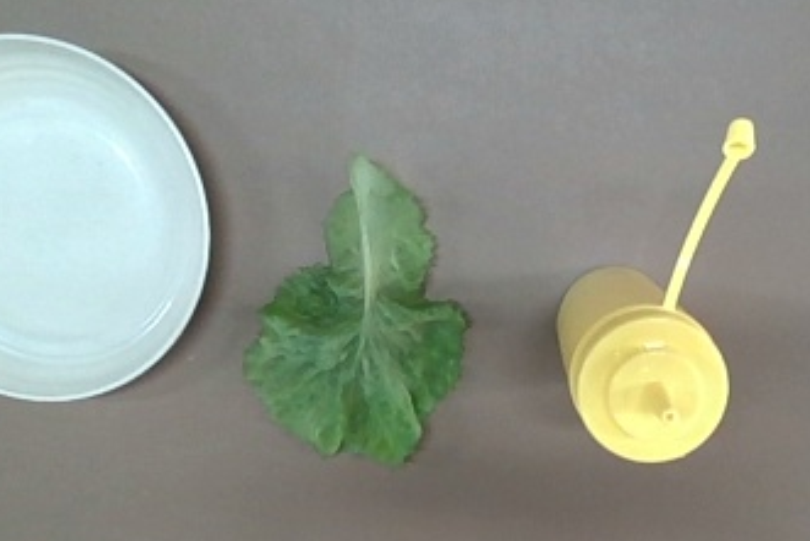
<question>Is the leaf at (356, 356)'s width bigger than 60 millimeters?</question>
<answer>yes</answer>
